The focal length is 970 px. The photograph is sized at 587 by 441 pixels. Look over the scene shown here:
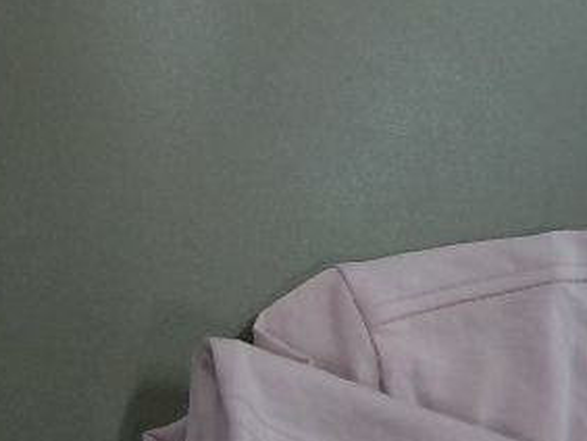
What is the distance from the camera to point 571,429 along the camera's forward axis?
26.2 cm

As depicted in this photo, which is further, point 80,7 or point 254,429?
point 80,7

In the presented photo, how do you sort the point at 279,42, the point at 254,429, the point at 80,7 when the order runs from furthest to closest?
the point at 279,42 → the point at 80,7 → the point at 254,429

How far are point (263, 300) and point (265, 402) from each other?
0.026 meters

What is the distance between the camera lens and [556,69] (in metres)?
0.308

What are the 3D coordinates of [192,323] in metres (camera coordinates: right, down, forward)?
(-0.024, 0.024, 0.230)

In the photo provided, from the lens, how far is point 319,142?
0.261 m

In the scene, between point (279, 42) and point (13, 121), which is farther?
point (279, 42)

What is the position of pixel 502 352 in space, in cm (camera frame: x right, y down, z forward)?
(5.6, 3.5, 26.1)

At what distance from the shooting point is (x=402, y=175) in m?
0.269

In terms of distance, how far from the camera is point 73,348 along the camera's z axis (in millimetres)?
216

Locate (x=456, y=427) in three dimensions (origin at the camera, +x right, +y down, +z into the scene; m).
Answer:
(0.041, 0.051, 0.247)

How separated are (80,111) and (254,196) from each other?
1.91 inches

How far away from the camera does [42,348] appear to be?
21.3 cm

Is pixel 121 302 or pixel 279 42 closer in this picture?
pixel 121 302

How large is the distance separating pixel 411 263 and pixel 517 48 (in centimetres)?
8.9

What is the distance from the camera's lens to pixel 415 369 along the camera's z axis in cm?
24.9

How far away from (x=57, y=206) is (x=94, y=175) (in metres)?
0.012

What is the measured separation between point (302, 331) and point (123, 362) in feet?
0.147

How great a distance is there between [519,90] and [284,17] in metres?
0.080

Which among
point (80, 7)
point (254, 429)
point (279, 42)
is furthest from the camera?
point (279, 42)

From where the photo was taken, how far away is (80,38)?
240 mm

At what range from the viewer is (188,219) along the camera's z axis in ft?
0.779
